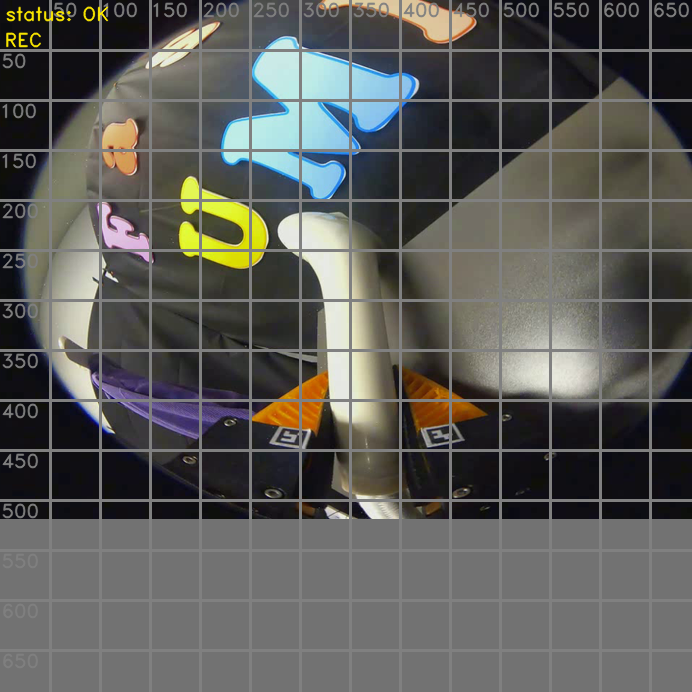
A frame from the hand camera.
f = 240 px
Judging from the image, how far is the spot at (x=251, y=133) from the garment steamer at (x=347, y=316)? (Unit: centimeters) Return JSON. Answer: {"answer_cm": 47.2}
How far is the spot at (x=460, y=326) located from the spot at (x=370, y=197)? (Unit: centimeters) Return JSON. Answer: {"answer_cm": 42.6}
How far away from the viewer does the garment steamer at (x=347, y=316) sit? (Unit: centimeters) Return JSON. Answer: {"answer_cm": 11.6}
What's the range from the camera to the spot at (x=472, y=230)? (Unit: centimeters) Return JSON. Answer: {"answer_cm": 12.6}
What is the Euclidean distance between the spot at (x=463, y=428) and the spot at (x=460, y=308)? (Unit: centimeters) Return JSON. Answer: {"answer_cm": 8.0}
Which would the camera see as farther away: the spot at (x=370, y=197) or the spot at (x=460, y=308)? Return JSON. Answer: {"answer": "spot at (x=370, y=197)"}
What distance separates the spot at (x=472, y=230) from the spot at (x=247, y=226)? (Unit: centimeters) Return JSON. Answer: {"answer_cm": 58.2}
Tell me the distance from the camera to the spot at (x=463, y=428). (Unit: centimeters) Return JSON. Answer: {"answer_cm": 5.4}
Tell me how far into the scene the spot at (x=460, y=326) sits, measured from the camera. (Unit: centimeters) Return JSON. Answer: {"answer_cm": 11.6}
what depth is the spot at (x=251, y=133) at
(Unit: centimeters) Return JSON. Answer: {"answer_cm": 39.1}
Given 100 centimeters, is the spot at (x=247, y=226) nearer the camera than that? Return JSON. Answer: {"answer": true}
